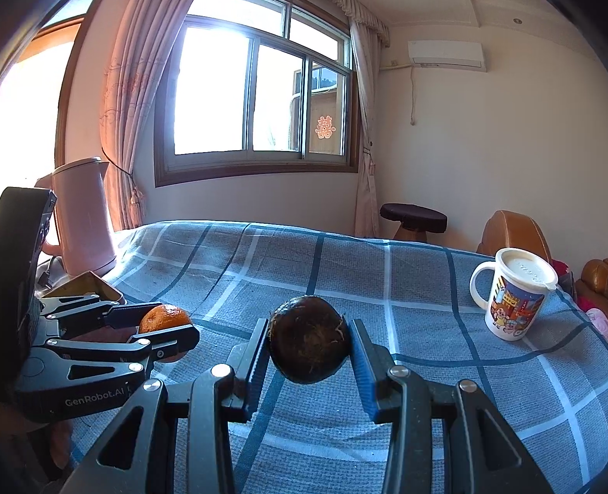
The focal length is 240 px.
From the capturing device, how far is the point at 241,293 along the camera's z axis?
30.1cm

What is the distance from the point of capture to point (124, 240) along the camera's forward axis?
0.45 metres

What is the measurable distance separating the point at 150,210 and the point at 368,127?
6.570 ft

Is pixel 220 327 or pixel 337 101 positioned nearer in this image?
pixel 220 327

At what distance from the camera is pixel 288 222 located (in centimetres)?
177.0

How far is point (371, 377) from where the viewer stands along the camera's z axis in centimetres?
7.0

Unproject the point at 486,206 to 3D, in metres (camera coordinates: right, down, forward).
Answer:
(1.700, -0.414, 1.717)

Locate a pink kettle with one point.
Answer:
(85, 217)

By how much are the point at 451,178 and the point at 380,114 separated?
1.01 metres

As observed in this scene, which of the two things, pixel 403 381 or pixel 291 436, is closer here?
pixel 403 381

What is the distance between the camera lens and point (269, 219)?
162.9cm

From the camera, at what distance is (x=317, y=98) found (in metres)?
1.79

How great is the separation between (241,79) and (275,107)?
351mm

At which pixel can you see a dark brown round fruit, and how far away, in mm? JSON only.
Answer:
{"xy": [309, 341], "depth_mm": 99}

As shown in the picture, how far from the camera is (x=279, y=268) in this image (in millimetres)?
347

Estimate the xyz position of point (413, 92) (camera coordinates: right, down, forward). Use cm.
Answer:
(110.4, -161.3, 187.9)

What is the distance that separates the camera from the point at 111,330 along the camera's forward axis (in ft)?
0.45

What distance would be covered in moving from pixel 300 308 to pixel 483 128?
246.5 cm

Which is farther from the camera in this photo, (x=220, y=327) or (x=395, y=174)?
(x=395, y=174)
